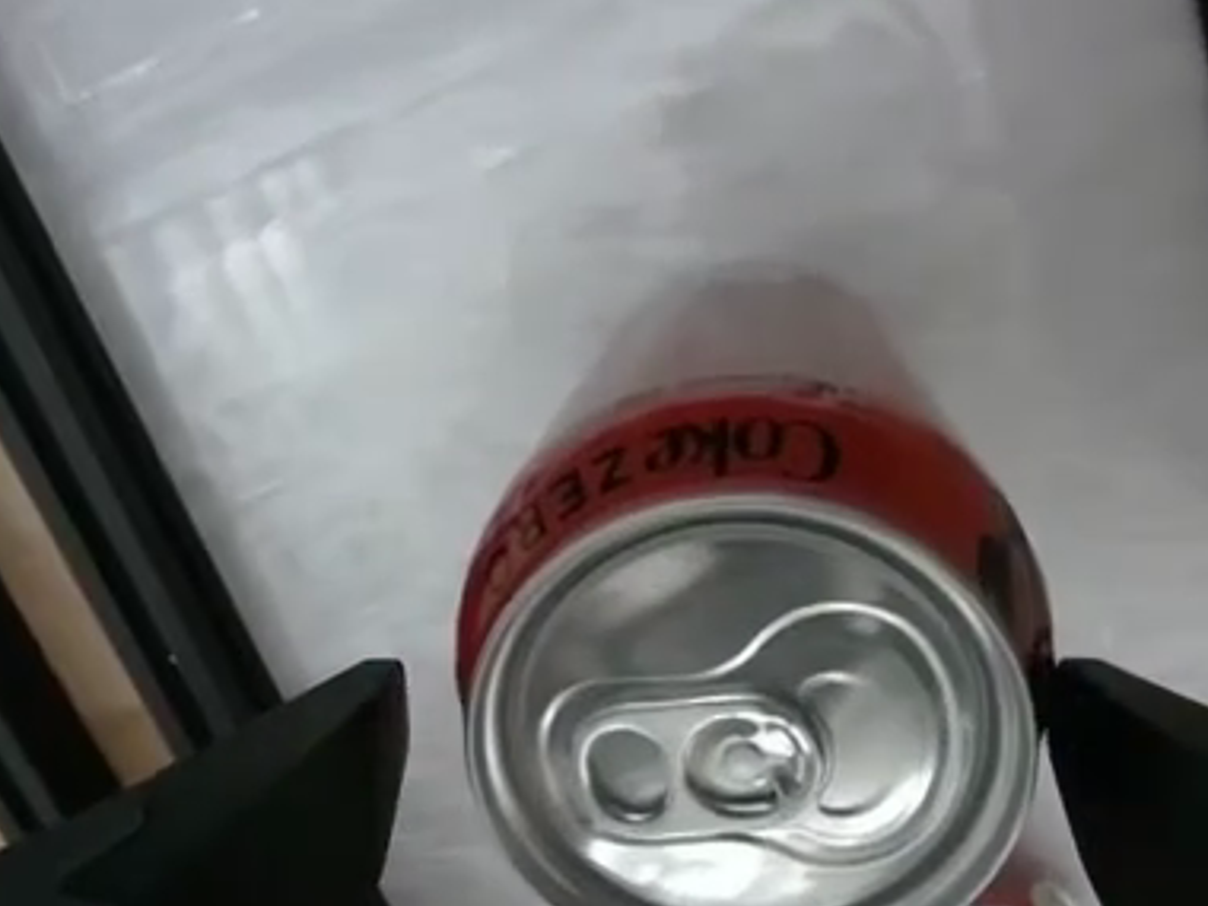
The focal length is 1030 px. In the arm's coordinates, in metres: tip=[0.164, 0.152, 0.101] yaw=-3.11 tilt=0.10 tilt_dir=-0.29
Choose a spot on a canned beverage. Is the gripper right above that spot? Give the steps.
Canned beverage: pixel (758, 621)
Spot straight below the gripper: (717, 702)
Error right in the image ≈ 0.003 m
Error up in the image ≈ 0.013 m
Image right, in the arm's axes = (cos(yaw), sin(yaw)) = (cos(-3.11), sin(-3.11)) = (-1.000, -0.032)
Image up, in the arm's axes = (-sin(yaw), cos(yaw)) = (0.032, -1.000)
Move = error right × image right + error up × image up = 0.003 × (-1.000, -0.032) + 0.013 × (0.032, -1.000) = (-0.003, -0.013) m
Goal = tip + move = (0.164, 0.152) + (-0.003, -0.013) = (0.161, 0.139) m
Length of the move = √((-0.003)² + (-0.013)²) = 0.013 m
Lined up (within 0.02 m)? 0.013 < 0.02, so yes
